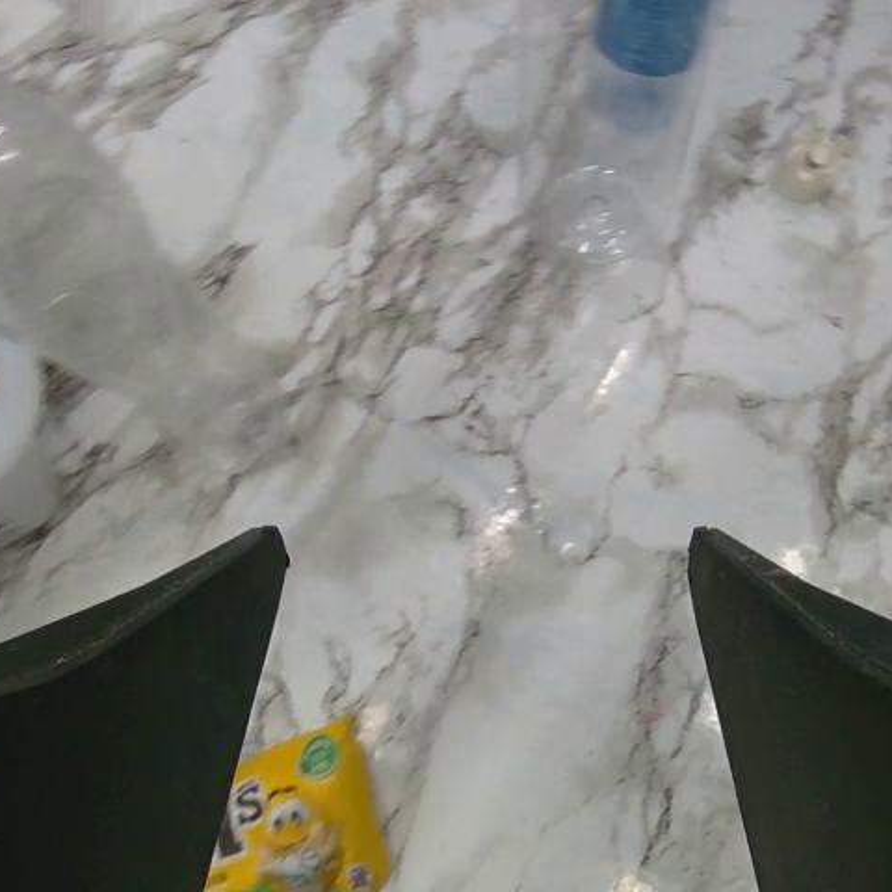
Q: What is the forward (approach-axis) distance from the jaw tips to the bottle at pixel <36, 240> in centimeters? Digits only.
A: 7.6
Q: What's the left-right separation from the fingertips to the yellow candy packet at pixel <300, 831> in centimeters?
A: left by 6.8
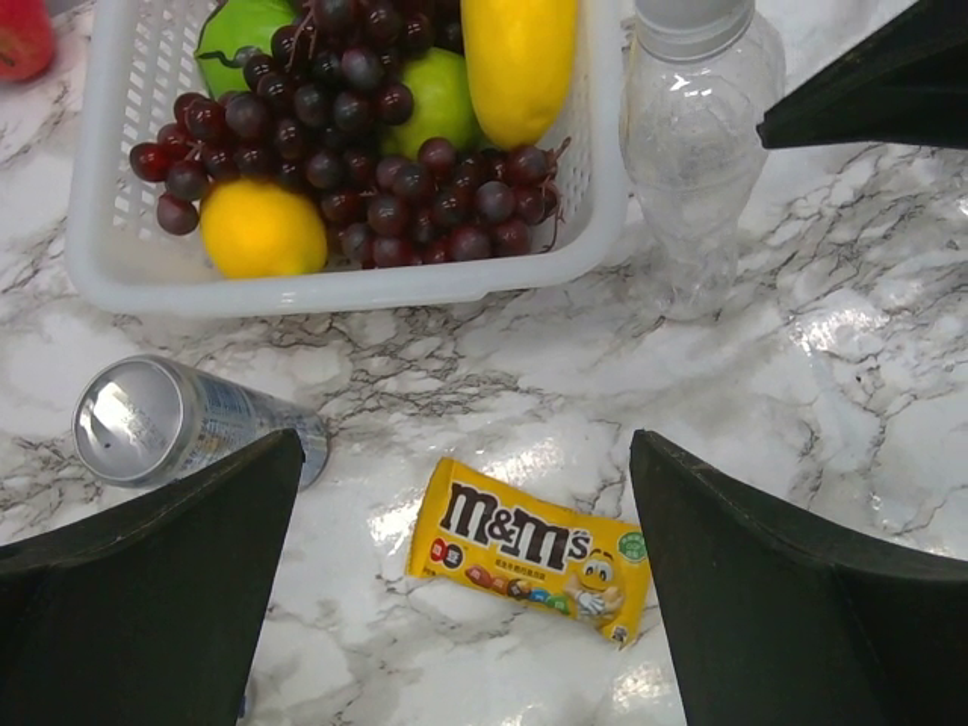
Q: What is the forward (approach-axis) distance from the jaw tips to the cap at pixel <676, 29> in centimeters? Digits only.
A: 9.3
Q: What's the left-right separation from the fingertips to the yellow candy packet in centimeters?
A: right by 1.5
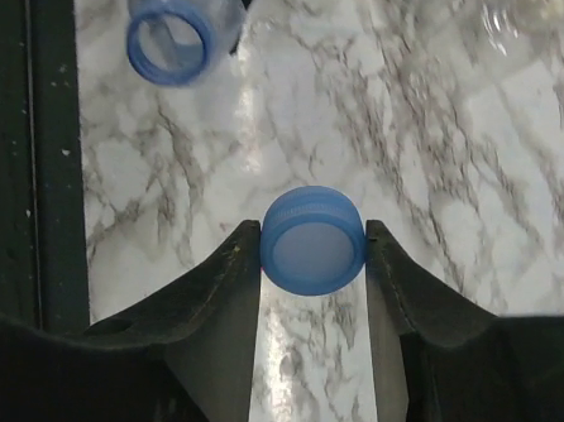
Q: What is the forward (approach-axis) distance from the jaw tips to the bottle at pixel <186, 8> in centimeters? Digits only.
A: 7.7
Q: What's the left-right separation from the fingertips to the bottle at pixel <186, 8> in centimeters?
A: left by 4.6
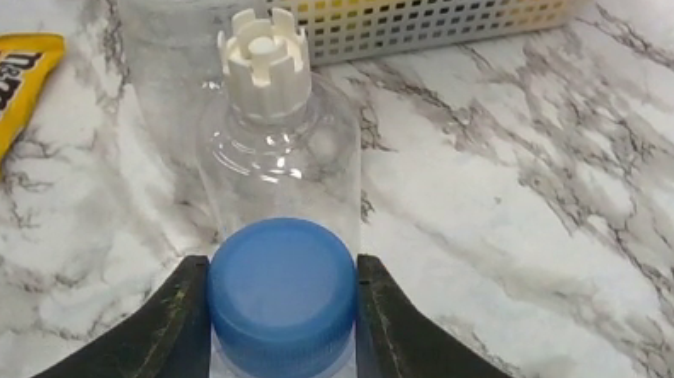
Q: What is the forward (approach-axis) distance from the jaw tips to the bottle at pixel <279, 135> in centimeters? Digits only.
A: 9.5
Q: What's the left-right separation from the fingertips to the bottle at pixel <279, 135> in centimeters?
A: left by 0.5
